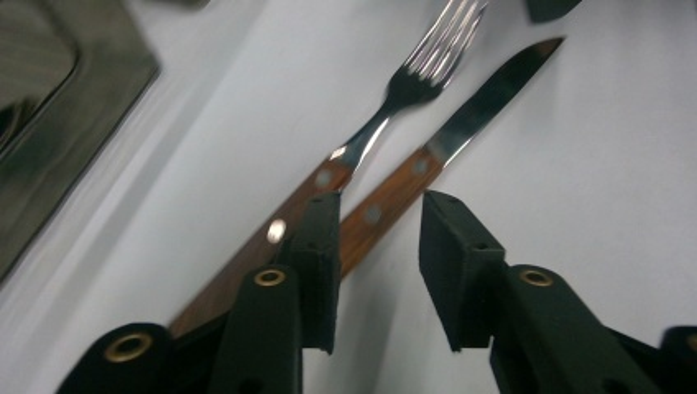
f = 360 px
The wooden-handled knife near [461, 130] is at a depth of 155 mm.
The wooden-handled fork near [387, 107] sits 162 mm from the camera.
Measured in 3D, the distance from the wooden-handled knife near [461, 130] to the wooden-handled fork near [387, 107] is 34 mm.
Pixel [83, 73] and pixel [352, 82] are 109 mm apart.
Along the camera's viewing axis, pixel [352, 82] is 169 mm out.
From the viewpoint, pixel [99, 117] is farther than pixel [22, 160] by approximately 25 mm.
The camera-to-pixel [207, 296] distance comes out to 113 mm.
